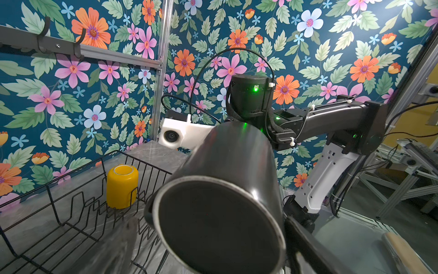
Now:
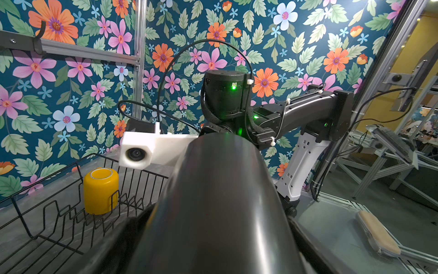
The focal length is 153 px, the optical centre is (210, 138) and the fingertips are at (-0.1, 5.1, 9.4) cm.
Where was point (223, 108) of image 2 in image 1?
[246, 107]
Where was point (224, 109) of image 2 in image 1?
[246, 108]
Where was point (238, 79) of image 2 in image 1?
[260, 82]
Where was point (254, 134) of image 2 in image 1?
[273, 133]
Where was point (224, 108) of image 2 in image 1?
[246, 108]
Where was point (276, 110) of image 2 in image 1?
[299, 114]
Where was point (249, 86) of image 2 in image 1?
[271, 89]
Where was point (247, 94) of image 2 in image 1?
[268, 96]
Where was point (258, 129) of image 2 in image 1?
[277, 129]
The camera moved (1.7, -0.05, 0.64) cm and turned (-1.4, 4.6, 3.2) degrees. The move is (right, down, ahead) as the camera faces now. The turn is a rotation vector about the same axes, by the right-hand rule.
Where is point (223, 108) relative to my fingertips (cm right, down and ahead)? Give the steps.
Same point in image 1: (246, 107)
Lens distortion: small
With the camera's turn undone = (246, 107) rotated by (1.4, -4.6, -3.2) degrees = (232, 102)
Shift in x = 232 - 223 = 9 px, too small to triangulate
Depth by eye ≈ 22.5 cm
Right of the camera ≈ 2.0 cm
Down from the camera ≈ -4.2 cm
Offset = (right, down, depth) - fingertips = (2.0, -4.2, 22.5) - (-0.1, 5.1, 9.4) = (2.1, -9.3, 13.1) cm
Would the fingertips close on that exact spot? no
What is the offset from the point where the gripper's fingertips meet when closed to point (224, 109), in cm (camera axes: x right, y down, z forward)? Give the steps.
Same point in image 1: (246, 108)
Lens distortion: small, but non-square pixels can throw off triangulation
Depth by eye ≈ 22.6 cm
Right of the camera ≈ 2.0 cm
Down from the camera ≈ -4.0 cm
Offset = (right, down, depth) - fingertips = (2.0, -4.0, 22.6) - (-0.1, 5.1, 9.4) = (2.1, -9.1, 13.2) cm
Would the fingertips close on that exact spot? no
